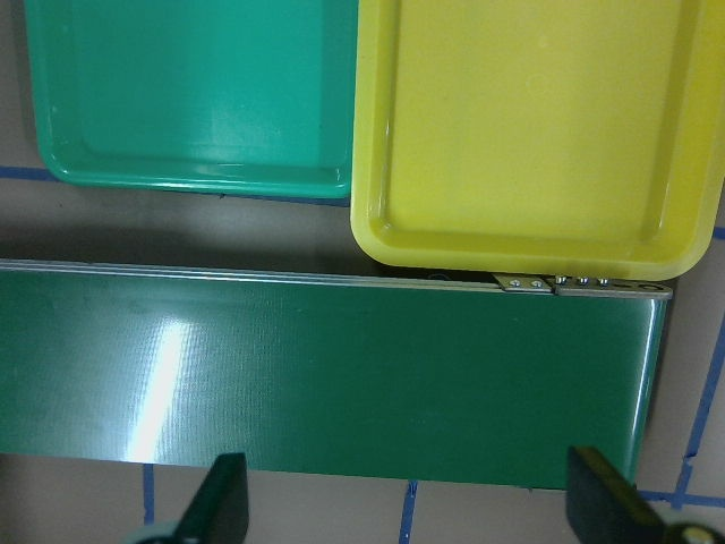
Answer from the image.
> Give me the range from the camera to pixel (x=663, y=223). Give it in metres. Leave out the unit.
0.404
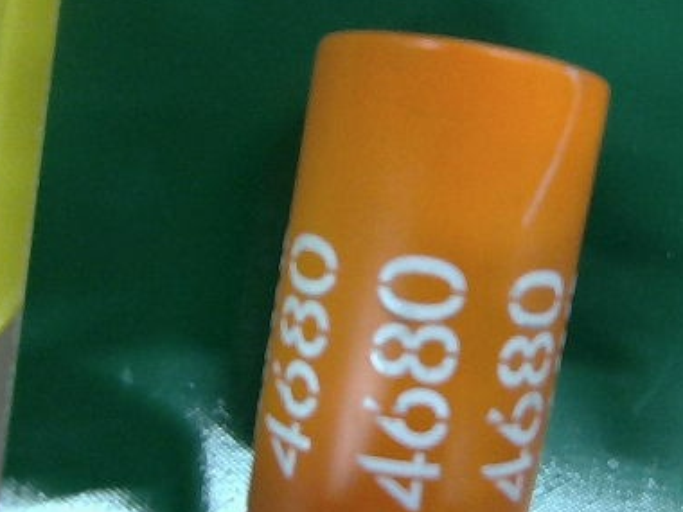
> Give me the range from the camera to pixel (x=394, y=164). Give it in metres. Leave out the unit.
0.115
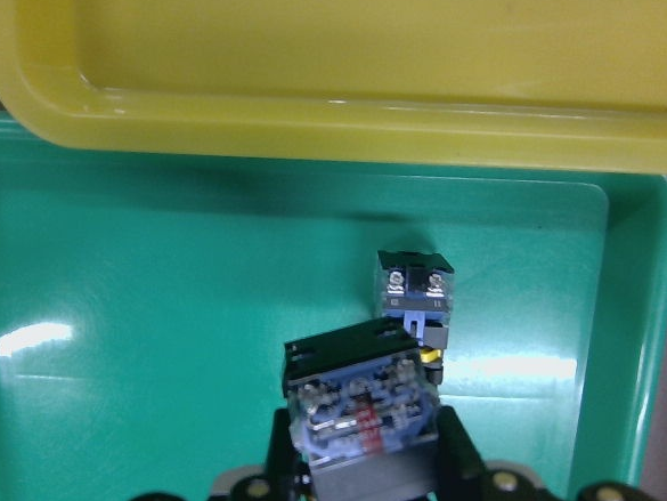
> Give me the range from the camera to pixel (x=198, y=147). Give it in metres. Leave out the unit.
0.209
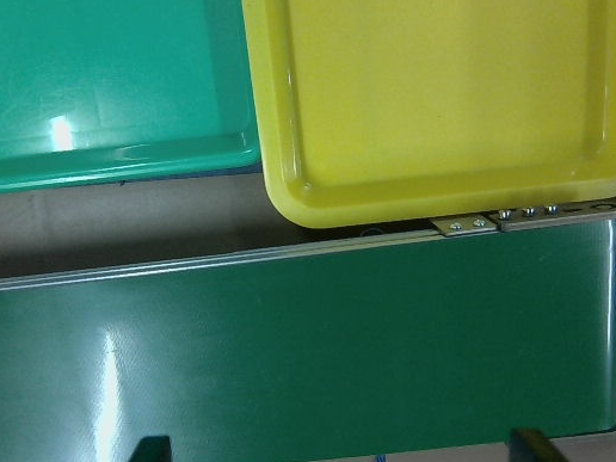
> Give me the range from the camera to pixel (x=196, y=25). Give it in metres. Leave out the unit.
0.374
